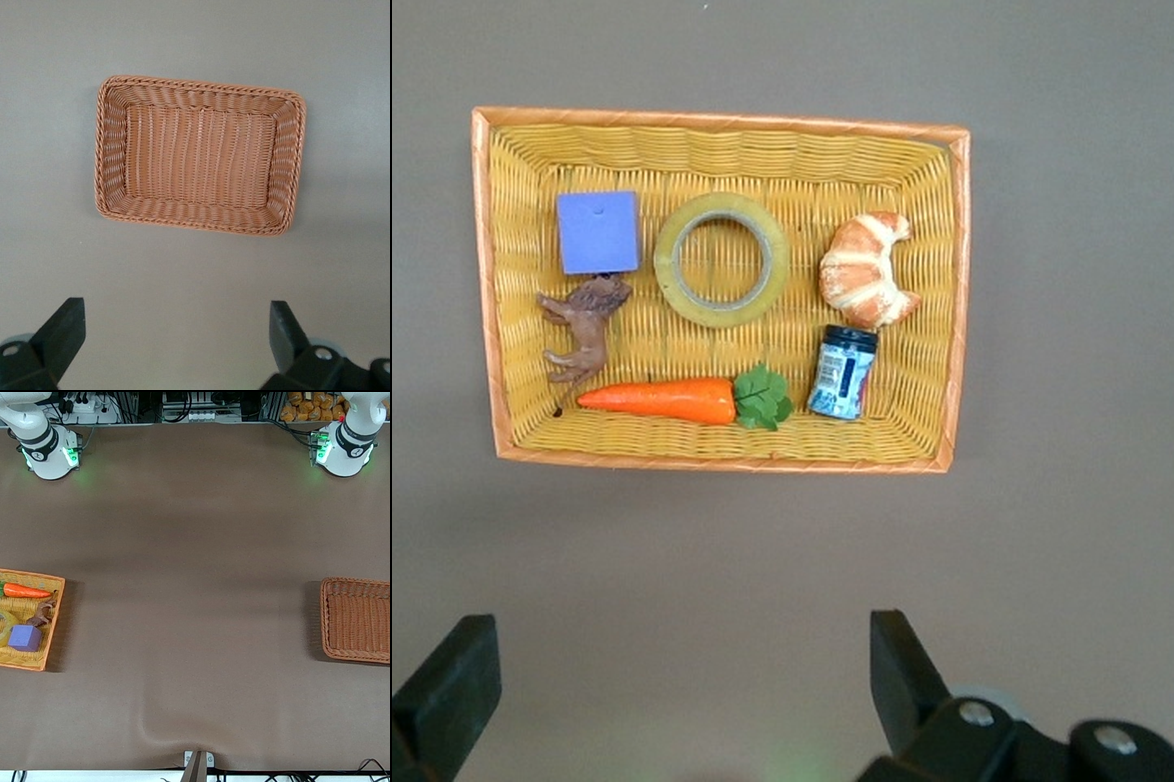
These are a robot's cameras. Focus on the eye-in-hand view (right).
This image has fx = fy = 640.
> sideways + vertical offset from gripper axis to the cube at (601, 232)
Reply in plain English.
It needs 3.4 inches left and 5.7 inches up.
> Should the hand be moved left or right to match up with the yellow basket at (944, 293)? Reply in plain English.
I'm going with right.
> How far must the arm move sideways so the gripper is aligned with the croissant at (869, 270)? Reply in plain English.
That's 5.2 inches right.
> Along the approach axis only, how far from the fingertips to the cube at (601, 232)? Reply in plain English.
That'd be 14.0 inches.
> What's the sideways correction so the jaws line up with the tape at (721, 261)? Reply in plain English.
Probably 0.4 inches right.
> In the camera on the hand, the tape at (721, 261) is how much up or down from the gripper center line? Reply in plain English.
That's 5.1 inches up, gripper frame.
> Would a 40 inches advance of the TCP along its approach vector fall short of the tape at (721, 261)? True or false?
false
